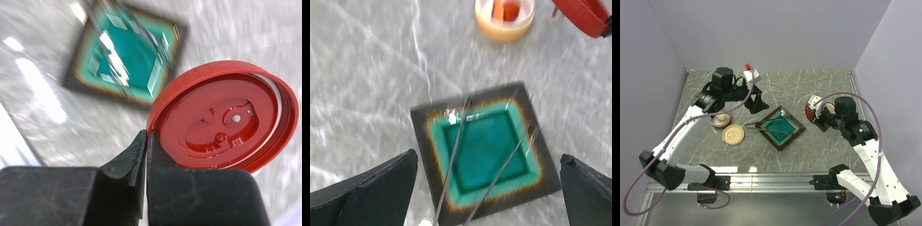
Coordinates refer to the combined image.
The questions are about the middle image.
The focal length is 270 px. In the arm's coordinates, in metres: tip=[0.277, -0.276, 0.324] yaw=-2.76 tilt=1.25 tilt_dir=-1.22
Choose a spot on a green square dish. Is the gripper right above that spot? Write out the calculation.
Green square dish: at (485, 149)
Where the gripper would land: (477, 203)
Error right in the picture: about 0.012 m
Error up in the picture: about 0.091 m
Picture right, in the arm's axes = (cos(yaw), sin(yaw)) = (cos(-2.76), sin(-2.76)) = (-0.928, -0.372)
Picture up, in the arm's axes = (-sin(yaw), cos(yaw)) = (0.372, -0.928)
Move = error right * picture right + error up * picture up = 0.012 * (-0.928, -0.372) + 0.091 * (0.372, -0.928) = (0.023, -0.089) m
Goal = tip + move = (0.277, -0.276) + (0.023, -0.089) = (0.300, -0.365) m
Length of the move = sqrt(0.023^2 + (-0.089)^2) = 0.092 m
Lined up (within 0.02 m)? 0.092 >= 0.02, so no
